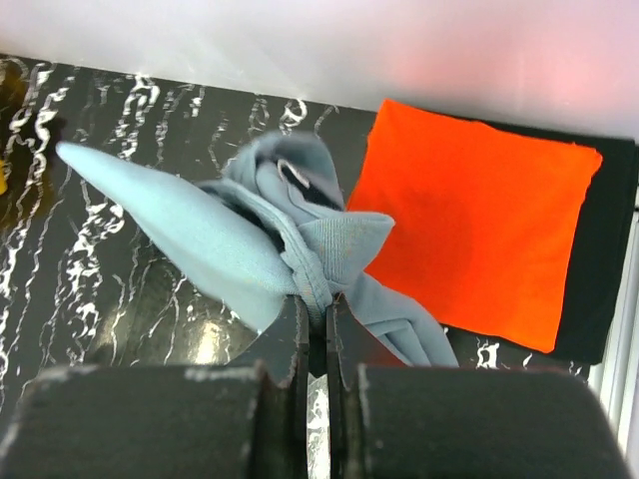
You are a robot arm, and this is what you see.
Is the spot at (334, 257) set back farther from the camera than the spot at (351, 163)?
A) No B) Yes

A

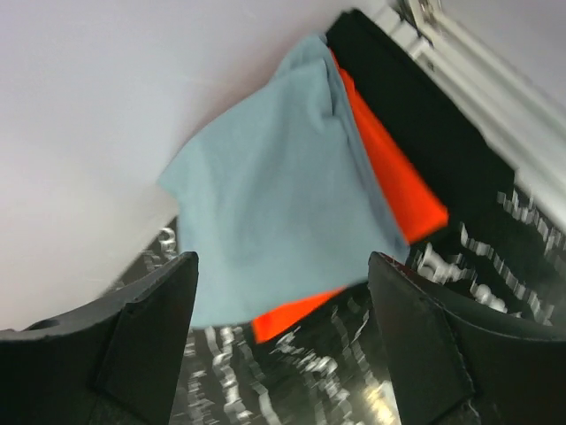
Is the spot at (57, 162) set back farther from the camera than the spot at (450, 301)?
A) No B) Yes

B

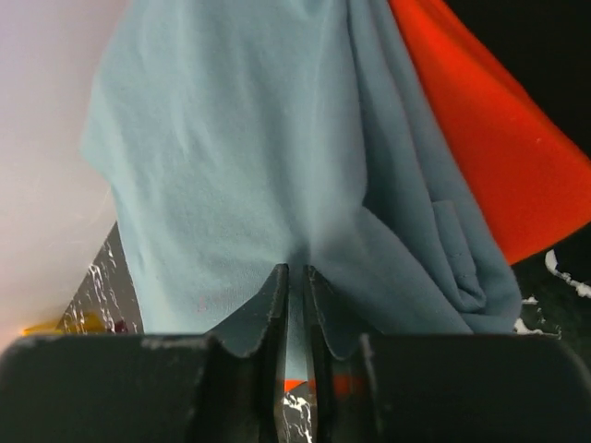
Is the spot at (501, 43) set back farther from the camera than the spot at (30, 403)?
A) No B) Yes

B

